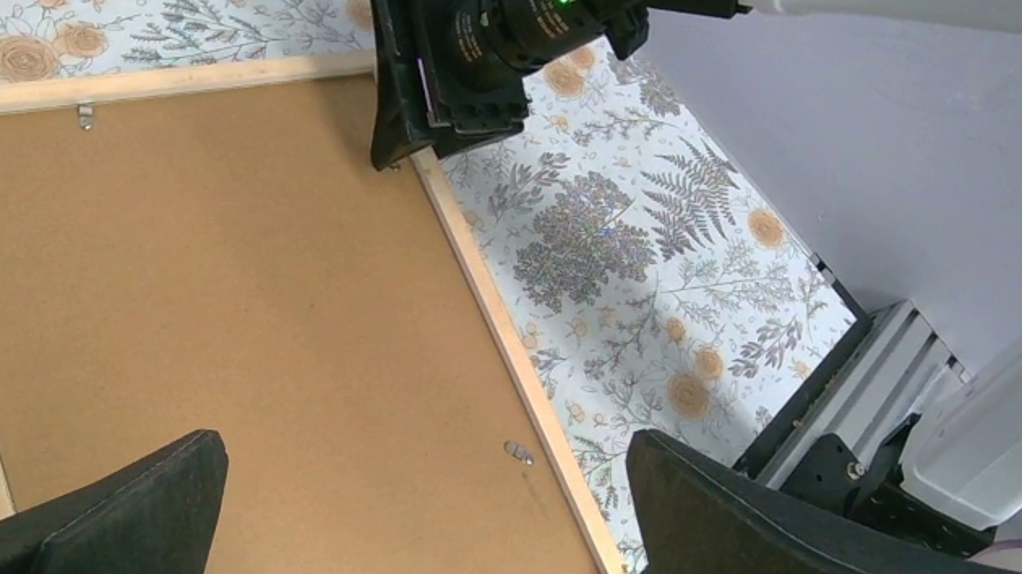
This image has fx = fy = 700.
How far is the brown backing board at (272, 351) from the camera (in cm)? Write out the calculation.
Physical size ≈ 32.3 cm
Opposite edges: (5, 474), (476, 258)
Size in pixels = √((476 - 5)² + (474 - 258)²) = 518 px
Distance = focal length · physical size / size in pixels = 700 · 32.3 / 518 = 43.6 cm
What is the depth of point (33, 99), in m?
0.440
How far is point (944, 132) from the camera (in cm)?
60.4
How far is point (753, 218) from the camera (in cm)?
65.9
